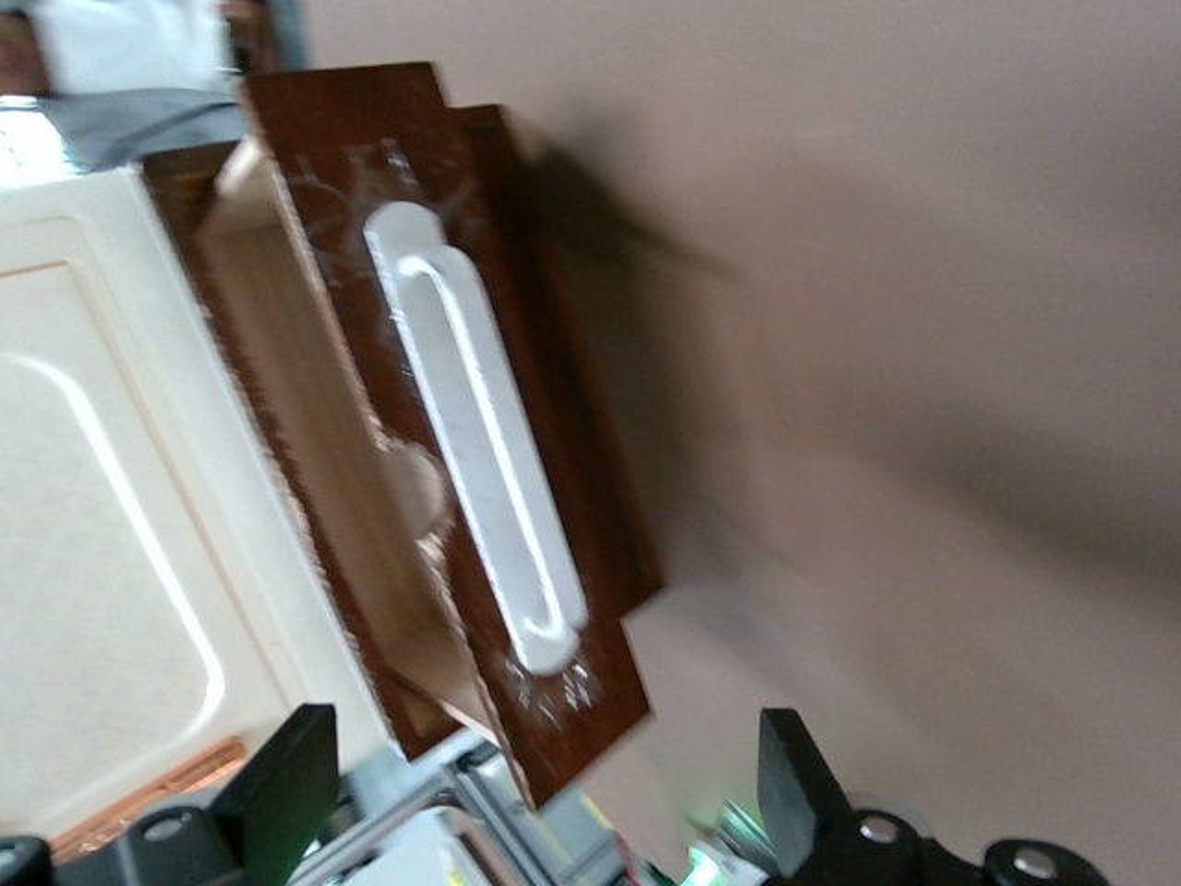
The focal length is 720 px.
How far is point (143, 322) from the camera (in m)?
0.350
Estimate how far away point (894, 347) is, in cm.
31.6
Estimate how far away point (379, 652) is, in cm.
41.6
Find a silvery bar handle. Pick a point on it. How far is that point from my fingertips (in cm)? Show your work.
Where the fingertips would meet: pixel (542, 682), depth ≈ 16.3 cm
Silvery bar handle: pixel (484, 462), depth ≈ 29.7 cm
Forward = object depth - fingertip depth = 29.7 - 16.3 = 13.4 cm
Right of the fingertips ≈ -3.4 cm
Down from the fingertips ≈ -4.9 cm
Total distance = √(forward² + right² + down²) = √(13.4² + (-3.4)² + (-4.9)²) = 14.7 cm
